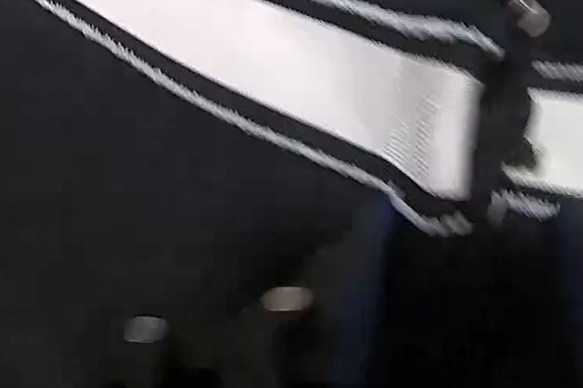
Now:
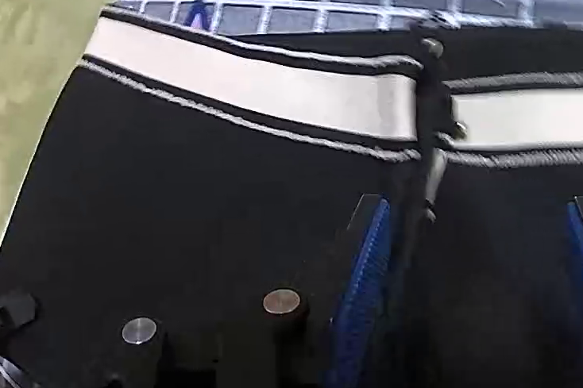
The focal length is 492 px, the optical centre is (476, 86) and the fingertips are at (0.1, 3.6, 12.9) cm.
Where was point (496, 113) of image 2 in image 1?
out of view
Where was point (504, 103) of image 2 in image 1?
out of view
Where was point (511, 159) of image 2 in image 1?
out of view
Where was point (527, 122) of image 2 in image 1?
out of view
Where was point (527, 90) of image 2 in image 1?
out of view
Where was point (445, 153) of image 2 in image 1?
[504, 195]
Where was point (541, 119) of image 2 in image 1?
out of view
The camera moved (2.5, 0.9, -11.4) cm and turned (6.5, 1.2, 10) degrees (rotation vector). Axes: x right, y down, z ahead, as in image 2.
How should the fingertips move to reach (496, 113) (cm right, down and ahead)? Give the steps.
Match in image 1: out of view, so can't triangulate
Depth ~ 22.6 cm
Right of the camera = (x - centre x) * depth / focal length = (496 - 476) * 22.6 / 492 = 0.9 cm
Down from the camera = (y - centre y) * depth / focal length = (113 - 86) * 22.6 / 492 = 1.2 cm
From the fingertips = (right, down, depth) - fingertips = (0.9, 1.2, 22.6) - (0.1, 3.6, 12.9) = (0.8, -2.4, 9.7) cm
Between the fingers? no
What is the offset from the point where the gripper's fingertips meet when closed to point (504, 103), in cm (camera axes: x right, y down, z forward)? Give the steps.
Match in image 1: out of view, so can't triangulate
Depth ~ 22.8 cm
Right of the camera = (x - centre x) * depth / focal length = (504 - 476) * 22.8 / 492 = 1.3 cm
Down from the camera = (y - centre y) * depth / focal length = (103 - 86) * 22.8 / 492 = 0.8 cm
From the fingertips = (right, down, depth) - fingertips = (1.3, 0.8, 22.8) - (0.1, 3.6, 12.9) = (1.2, -2.8, 9.9) cm
Between the fingers? no
